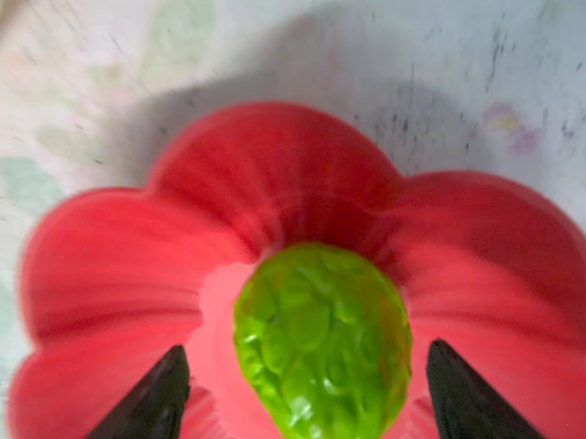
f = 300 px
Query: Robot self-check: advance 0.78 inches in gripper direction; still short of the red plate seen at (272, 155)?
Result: yep
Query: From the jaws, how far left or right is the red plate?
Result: I'd say 0.5 inches to the left.
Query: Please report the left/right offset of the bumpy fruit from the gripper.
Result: My estimate is 0.3 inches to the right.
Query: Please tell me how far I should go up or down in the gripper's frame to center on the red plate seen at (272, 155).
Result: It's 1.8 inches up.
